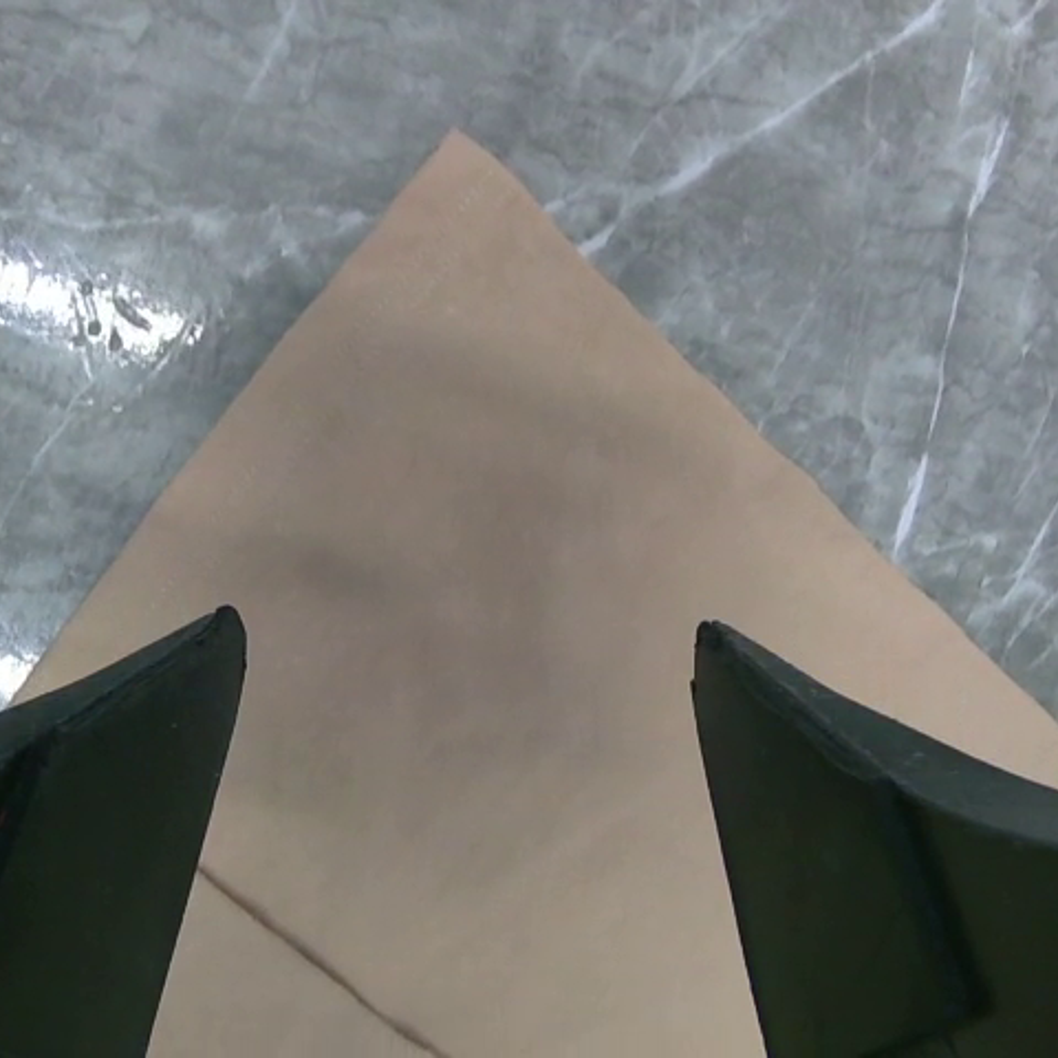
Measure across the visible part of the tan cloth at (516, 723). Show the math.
Actual span ≈ 20.6 cm
Opposite edges: (305, 935), (782, 458)
Span in pixels = sqrt((782 - 305)^2 + (935 - 458)^2) = 675 px
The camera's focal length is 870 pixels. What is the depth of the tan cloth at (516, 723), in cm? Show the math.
Depth = focal length * actual span / span in pixels = 870 * 20.6 / 675 = 26.6 cm
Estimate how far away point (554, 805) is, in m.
0.270
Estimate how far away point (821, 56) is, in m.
0.254
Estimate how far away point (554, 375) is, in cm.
24.7
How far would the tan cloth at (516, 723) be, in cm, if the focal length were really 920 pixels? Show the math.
Depth = focal length * actual span / span in pixels = 920 * 20.6 / 675 = 28.1 cm
